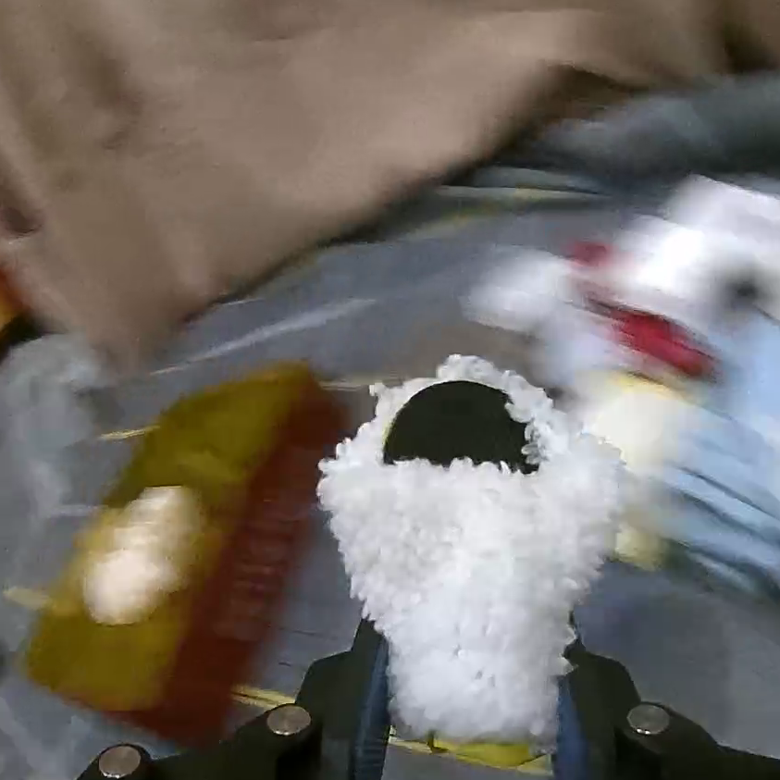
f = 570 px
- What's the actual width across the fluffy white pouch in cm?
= 5.3
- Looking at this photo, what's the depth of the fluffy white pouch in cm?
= 10.3
